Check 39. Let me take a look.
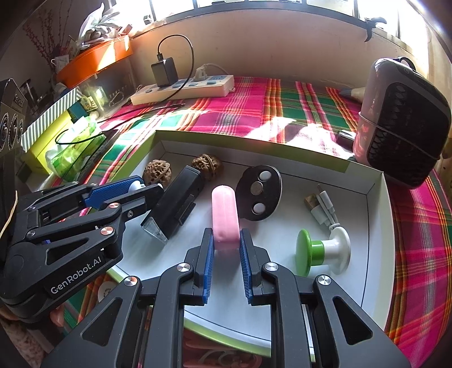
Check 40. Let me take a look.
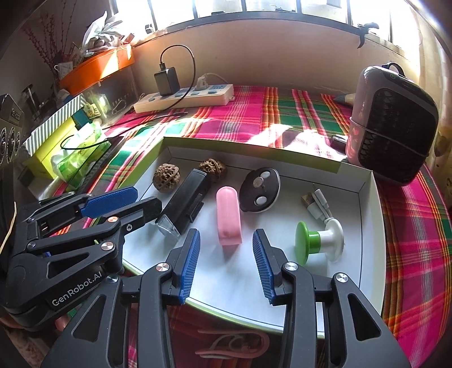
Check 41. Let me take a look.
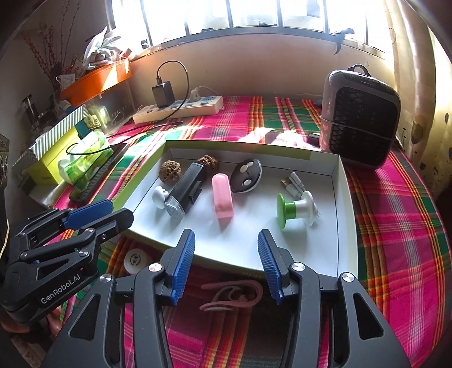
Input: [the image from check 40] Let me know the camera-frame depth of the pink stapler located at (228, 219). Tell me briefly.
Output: Around 5.1 inches.
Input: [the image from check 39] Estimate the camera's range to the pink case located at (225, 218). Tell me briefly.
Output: 4.6 inches.
